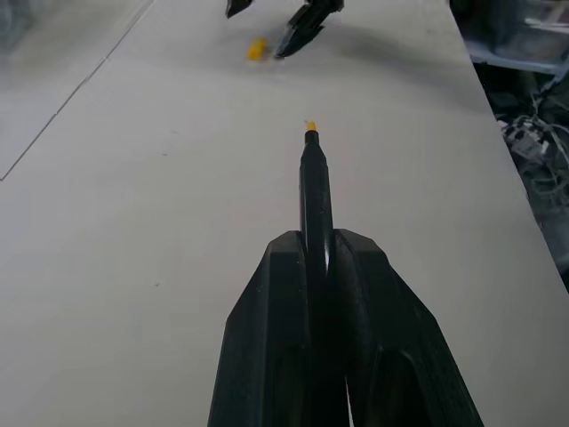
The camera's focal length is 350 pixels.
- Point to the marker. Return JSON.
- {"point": [316, 195]}
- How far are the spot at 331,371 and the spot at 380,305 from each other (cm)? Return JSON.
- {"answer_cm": 1.9}
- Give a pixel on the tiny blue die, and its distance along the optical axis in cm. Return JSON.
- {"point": null, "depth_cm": null}
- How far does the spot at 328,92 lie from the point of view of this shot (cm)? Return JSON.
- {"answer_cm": 33.0}
